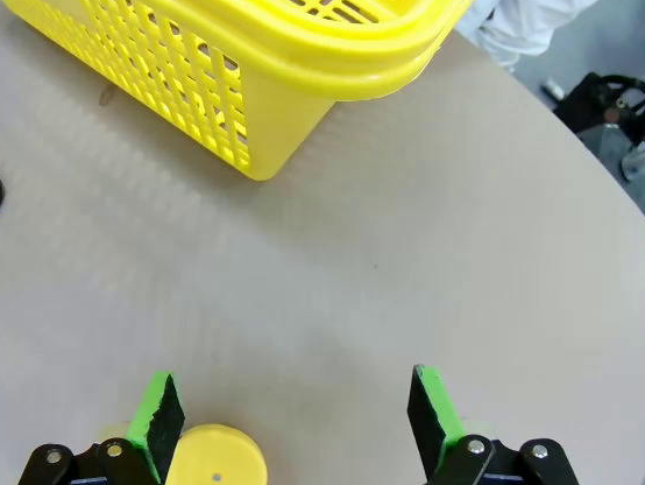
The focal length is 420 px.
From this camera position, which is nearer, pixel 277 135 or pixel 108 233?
pixel 277 135

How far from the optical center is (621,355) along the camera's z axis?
0.999 ft

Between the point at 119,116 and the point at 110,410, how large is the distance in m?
0.190

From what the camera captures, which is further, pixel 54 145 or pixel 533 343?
pixel 533 343

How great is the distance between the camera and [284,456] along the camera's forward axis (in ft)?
0.766

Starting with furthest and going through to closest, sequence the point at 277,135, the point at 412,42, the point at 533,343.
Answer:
the point at 533,343 → the point at 277,135 → the point at 412,42

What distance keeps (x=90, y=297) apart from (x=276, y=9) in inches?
8.54

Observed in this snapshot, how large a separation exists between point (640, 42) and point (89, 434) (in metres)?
3.144

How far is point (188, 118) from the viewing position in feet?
0.710

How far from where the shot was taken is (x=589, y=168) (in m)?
0.334

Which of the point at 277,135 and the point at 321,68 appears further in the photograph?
the point at 277,135

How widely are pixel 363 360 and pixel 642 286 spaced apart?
0.293 metres

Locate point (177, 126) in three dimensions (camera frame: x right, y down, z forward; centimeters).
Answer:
(-9.0, -7.3, 24.7)

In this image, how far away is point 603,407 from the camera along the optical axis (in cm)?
29.0

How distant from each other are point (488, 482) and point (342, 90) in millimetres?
95

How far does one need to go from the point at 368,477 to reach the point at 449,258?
155mm

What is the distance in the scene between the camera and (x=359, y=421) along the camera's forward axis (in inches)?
9.75

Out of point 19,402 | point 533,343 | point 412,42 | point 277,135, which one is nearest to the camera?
point 412,42

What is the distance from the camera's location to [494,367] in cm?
27.4

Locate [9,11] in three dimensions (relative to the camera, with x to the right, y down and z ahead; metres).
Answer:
(-0.265, -0.200, 0.251)

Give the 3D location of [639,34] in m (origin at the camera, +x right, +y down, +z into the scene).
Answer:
(2.115, -1.365, 1.977)

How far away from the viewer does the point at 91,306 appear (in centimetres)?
22.7

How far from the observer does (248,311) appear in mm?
248
